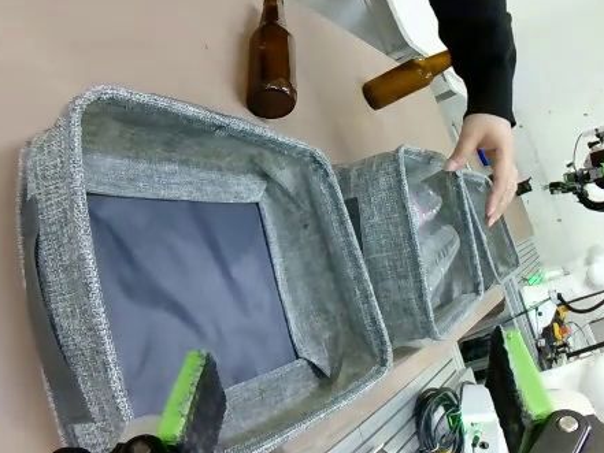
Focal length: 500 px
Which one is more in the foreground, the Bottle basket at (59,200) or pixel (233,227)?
The Bottle basket at (59,200), I think.

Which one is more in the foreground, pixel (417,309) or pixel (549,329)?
Pixel (417,309), I think.

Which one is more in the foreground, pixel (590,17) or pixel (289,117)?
Pixel (289,117), I think.

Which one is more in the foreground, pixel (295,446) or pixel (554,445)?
Pixel (554,445), I think.

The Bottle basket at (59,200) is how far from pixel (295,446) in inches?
About 11 in.

